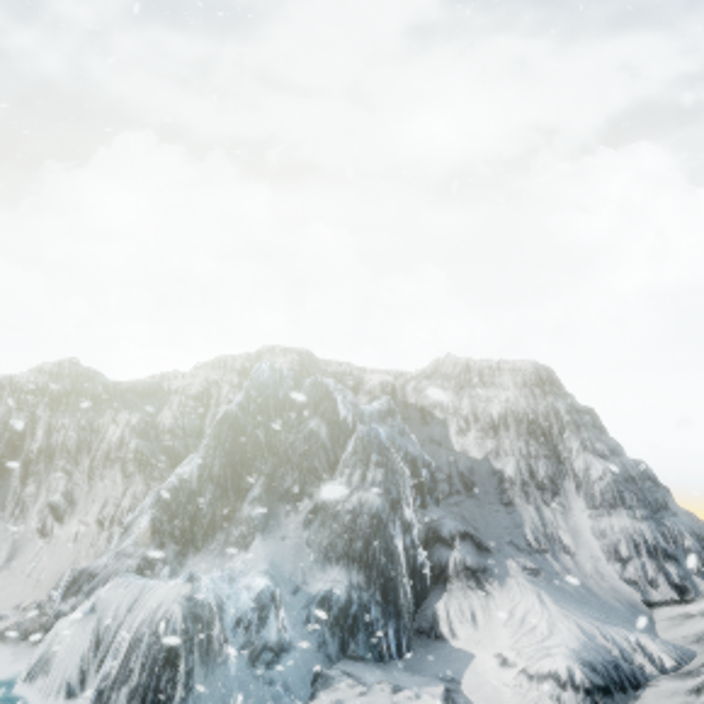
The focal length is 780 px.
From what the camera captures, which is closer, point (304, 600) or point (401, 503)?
point (304, 600)

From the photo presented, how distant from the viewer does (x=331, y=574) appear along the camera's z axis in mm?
15057

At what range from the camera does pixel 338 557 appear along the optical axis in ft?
50.5

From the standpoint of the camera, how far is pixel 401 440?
750 inches

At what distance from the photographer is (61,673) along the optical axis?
1145cm

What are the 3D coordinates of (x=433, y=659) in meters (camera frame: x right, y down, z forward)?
(1.16, 4.89, 14.03)

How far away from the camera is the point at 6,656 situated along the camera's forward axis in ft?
42.1

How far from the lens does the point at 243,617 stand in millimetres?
13067

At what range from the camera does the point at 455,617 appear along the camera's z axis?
592 inches

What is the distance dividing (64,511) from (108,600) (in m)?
6.41

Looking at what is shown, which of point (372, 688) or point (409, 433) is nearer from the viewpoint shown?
point (372, 688)

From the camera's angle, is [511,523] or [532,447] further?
[532,447]

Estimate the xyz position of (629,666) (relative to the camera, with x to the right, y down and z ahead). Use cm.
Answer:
(406, 464, 1356)

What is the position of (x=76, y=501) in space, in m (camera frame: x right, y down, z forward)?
(-6.65, 3.49, 18.50)

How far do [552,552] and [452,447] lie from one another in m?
3.42

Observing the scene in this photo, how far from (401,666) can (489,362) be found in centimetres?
940

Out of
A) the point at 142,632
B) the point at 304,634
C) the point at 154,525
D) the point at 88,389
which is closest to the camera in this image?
the point at 142,632

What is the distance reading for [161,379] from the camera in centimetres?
2282

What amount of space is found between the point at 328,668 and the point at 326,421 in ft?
22.3

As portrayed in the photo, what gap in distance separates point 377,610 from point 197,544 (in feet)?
12.2

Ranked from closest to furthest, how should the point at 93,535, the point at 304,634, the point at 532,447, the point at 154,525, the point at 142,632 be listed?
the point at 142,632 < the point at 304,634 < the point at 154,525 < the point at 93,535 < the point at 532,447

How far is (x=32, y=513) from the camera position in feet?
59.3

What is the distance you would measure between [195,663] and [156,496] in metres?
6.01
